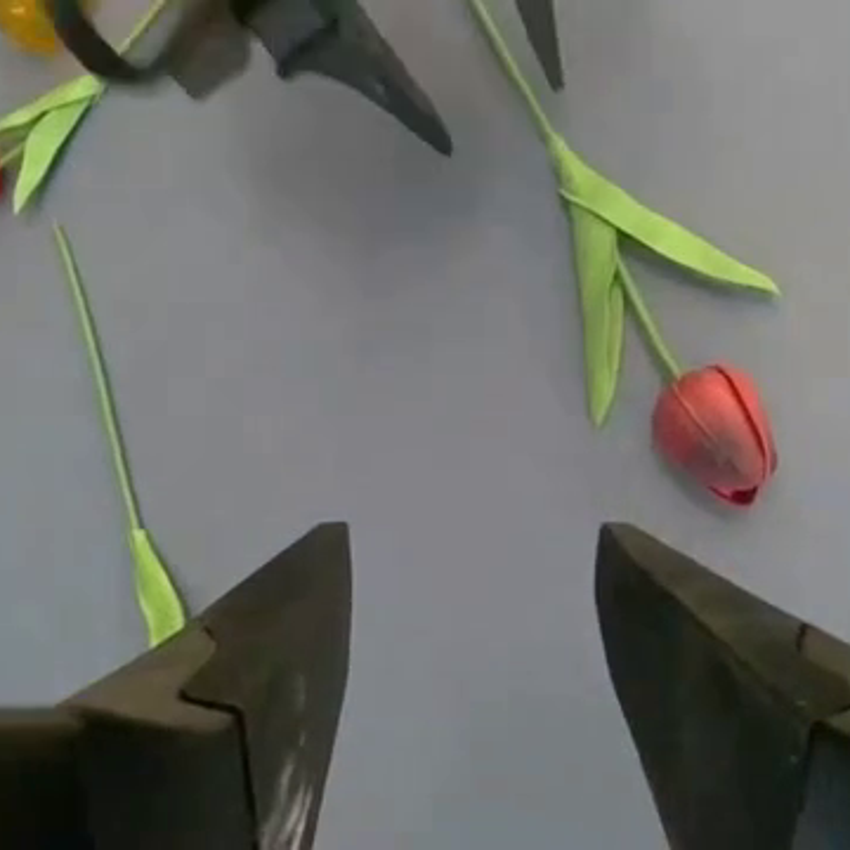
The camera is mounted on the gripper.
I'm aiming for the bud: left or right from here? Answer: right
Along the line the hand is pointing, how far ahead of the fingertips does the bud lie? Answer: 14.4 centimetres
